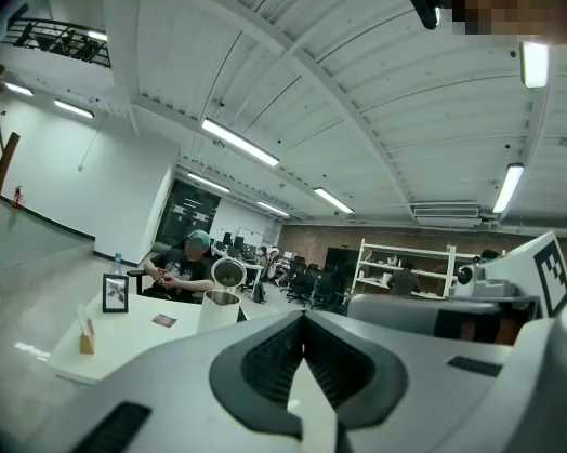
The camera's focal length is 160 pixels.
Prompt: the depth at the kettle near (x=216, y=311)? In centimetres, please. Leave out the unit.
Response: 48.3

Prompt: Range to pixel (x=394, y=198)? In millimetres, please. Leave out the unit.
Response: 3072

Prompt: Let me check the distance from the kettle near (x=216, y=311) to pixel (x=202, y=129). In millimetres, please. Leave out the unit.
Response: 3023

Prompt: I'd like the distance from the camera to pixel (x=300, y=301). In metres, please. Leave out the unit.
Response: 4.241

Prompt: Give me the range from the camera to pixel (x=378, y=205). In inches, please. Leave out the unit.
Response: 139.5

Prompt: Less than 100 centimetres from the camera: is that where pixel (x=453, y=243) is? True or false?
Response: False.

